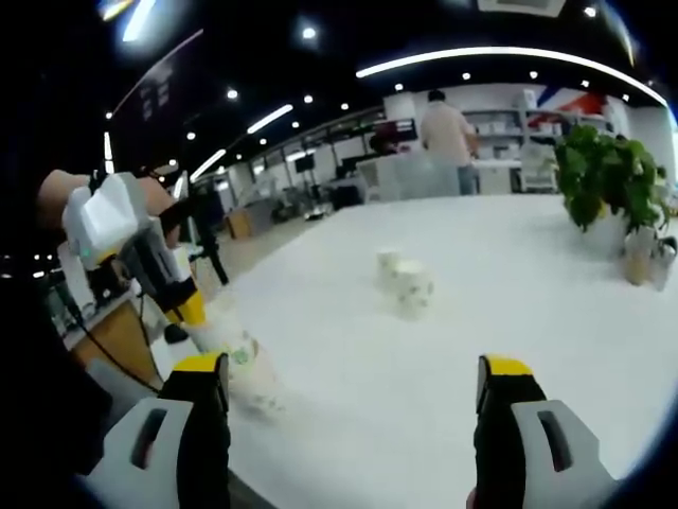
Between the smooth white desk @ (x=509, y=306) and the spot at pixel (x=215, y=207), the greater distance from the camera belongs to the spot at pixel (x=215, y=207).
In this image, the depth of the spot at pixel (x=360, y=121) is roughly 4.75 meters.
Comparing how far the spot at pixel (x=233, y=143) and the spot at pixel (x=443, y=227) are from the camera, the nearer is the spot at pixel (x=443, y=227).
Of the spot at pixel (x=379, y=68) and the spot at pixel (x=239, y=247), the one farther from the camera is the spot at pixel (x=239, y=247).
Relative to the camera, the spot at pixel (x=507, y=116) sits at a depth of 3.08 meters.
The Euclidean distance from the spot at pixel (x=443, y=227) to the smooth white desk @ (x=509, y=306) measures 0.42 meters.
